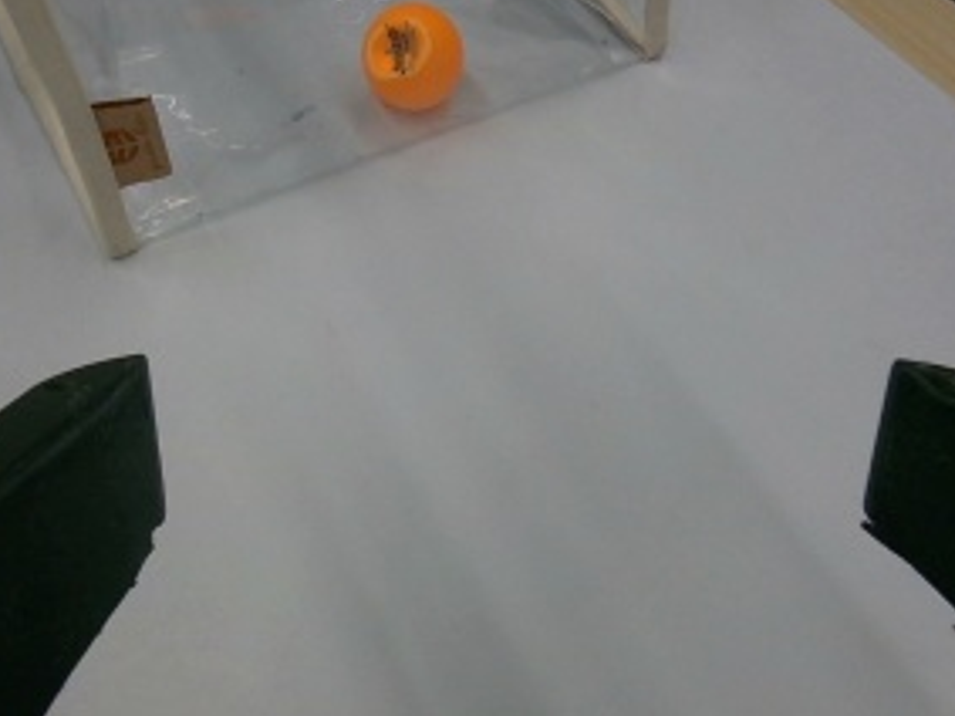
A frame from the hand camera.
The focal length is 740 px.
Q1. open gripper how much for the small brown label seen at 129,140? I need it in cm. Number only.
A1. 1.6

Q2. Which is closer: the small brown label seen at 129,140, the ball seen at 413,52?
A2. small brown label

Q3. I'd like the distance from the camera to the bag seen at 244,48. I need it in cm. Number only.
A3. 31.8

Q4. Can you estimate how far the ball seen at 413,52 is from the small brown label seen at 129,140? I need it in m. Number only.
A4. 0.108

